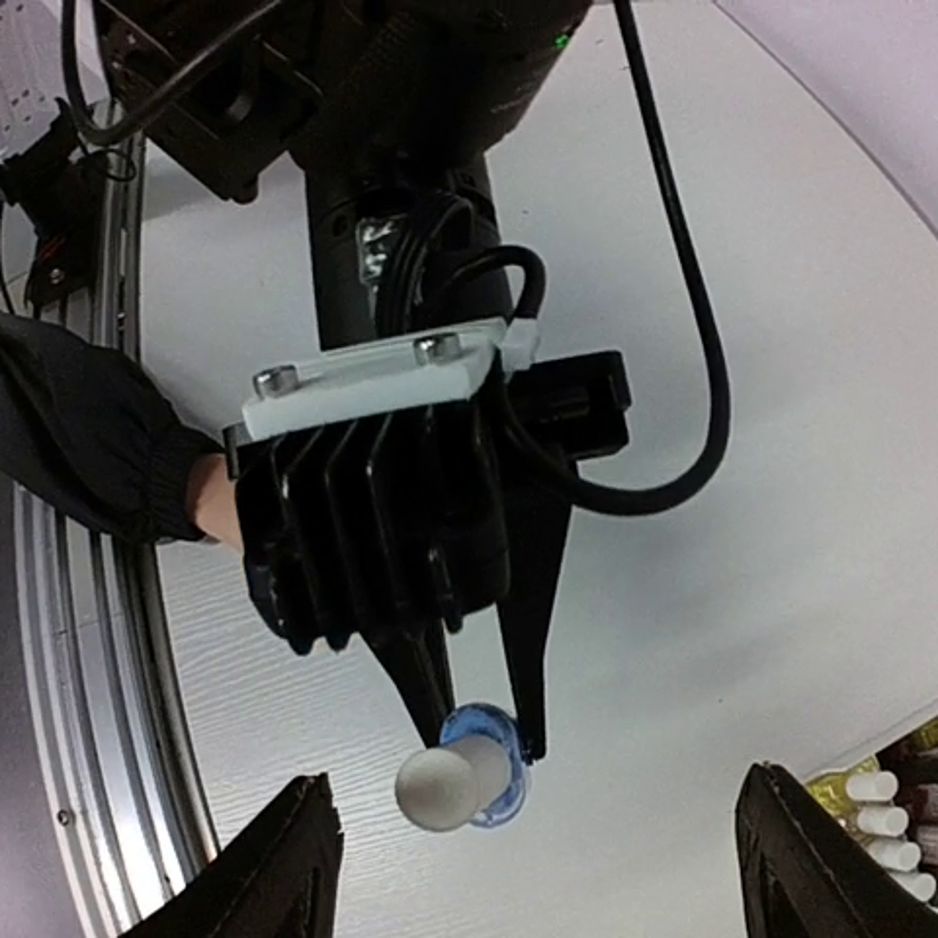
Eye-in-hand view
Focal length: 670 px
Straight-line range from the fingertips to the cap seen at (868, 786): 288 mm.
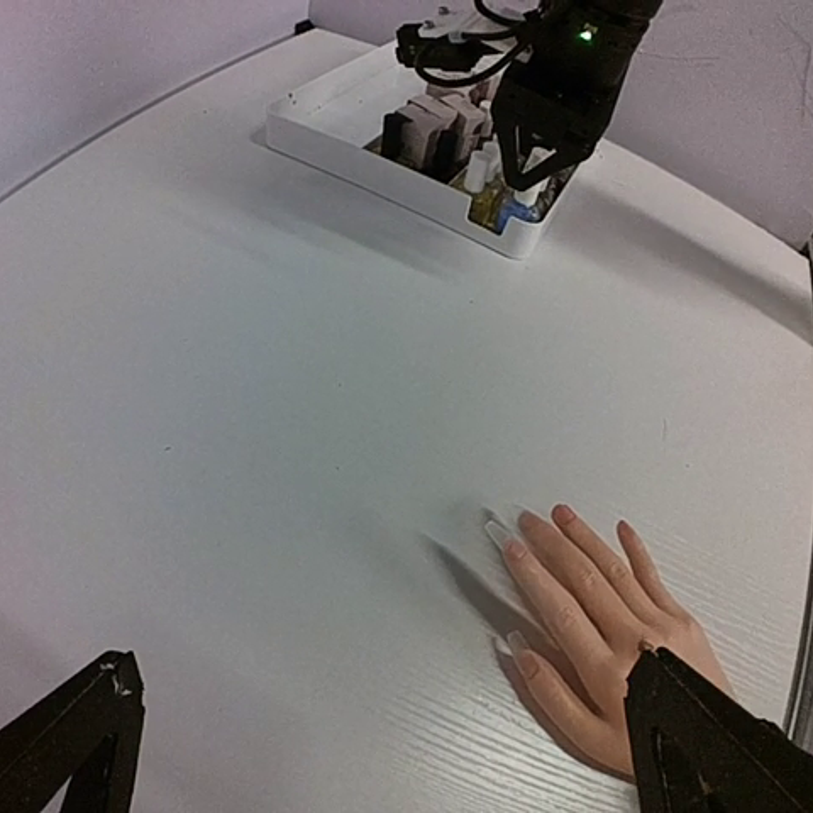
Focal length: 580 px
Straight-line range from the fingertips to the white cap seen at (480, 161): 392 mm.
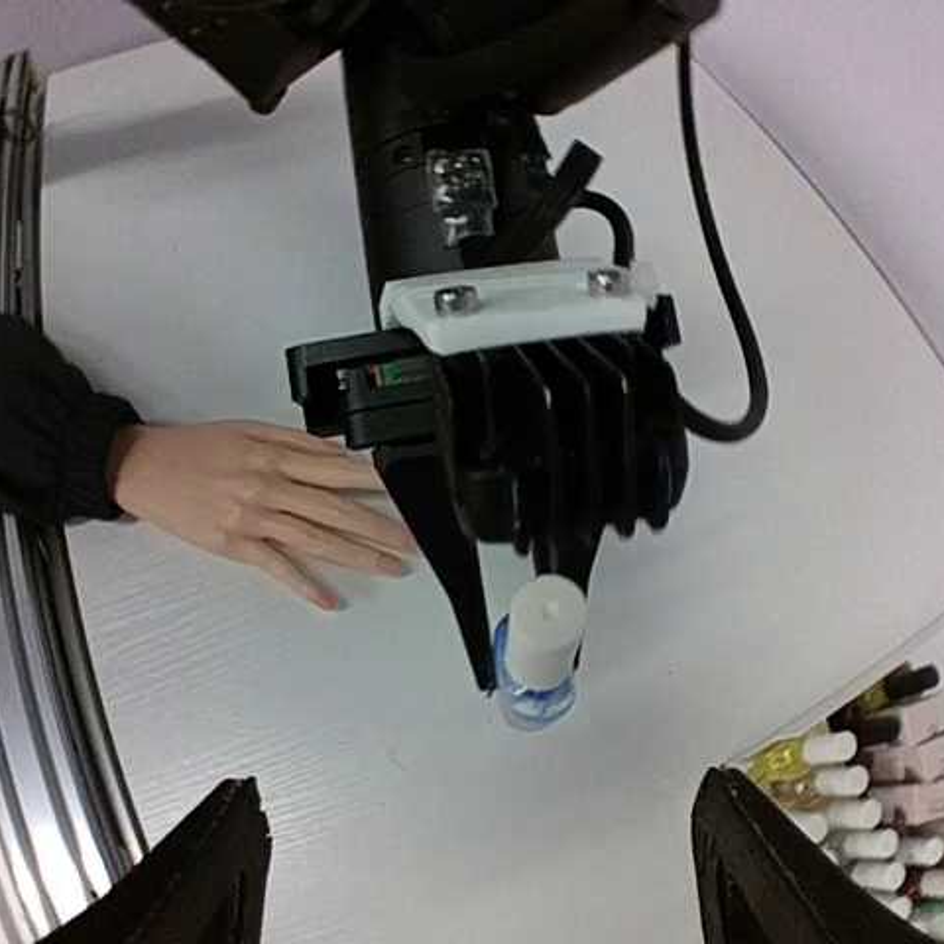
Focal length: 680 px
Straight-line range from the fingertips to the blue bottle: 56 mm.
